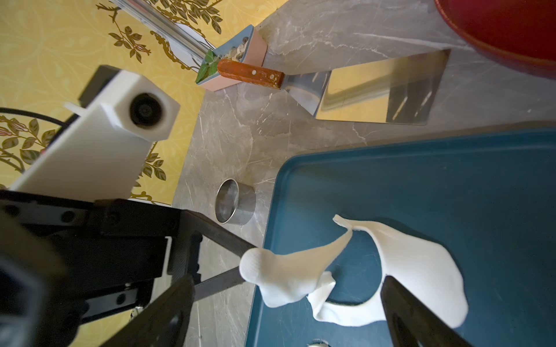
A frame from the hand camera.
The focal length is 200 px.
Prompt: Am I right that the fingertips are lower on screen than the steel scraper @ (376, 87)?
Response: Yes.

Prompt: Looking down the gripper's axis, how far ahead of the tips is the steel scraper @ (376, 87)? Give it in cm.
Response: Something like 18.1 cm.

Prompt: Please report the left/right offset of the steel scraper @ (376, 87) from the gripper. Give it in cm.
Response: That's 10.4 cm to the right.

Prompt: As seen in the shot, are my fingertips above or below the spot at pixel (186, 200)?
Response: The fingertips appear below the spot at pixel (186, 200) in the shot.

